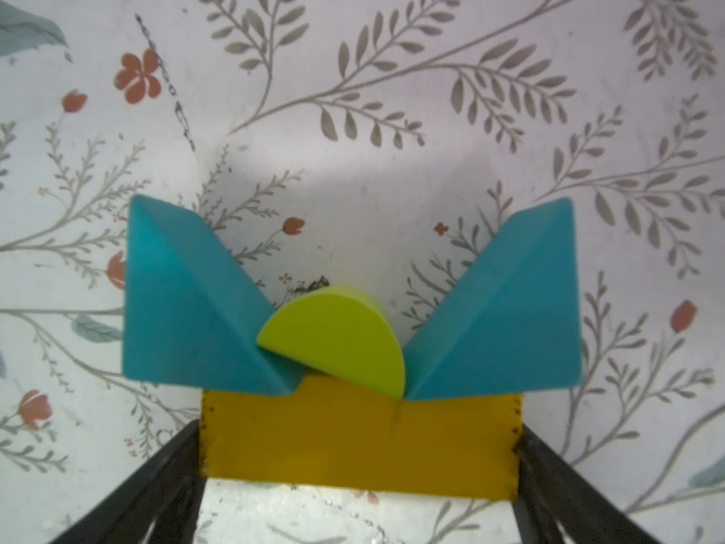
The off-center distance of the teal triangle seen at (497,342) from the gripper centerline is 3.2 centimetres right.
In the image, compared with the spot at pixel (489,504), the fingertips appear higher.
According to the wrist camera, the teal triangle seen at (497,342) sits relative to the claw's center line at 4.2 centimetres up.
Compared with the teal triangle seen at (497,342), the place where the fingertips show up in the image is lower.
